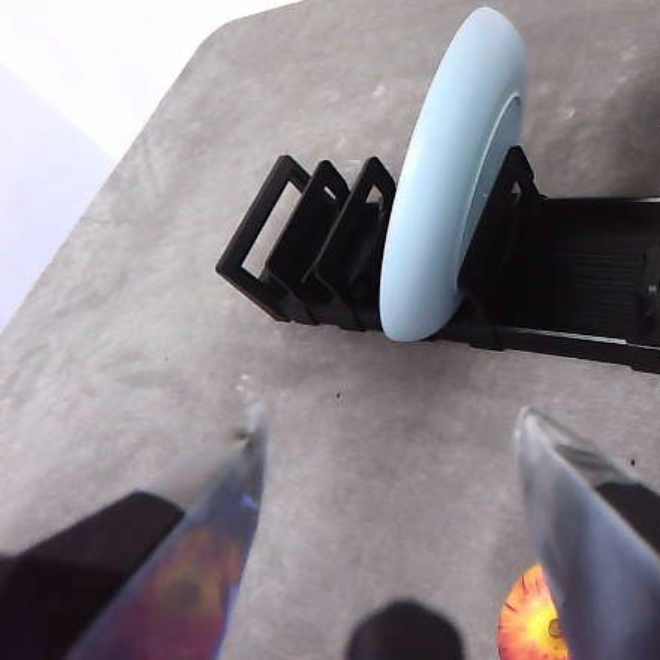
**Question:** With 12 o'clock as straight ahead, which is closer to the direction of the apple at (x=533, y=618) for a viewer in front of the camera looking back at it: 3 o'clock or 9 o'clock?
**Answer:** 9 o'clock.

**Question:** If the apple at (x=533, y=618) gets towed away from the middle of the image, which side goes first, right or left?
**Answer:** Right.

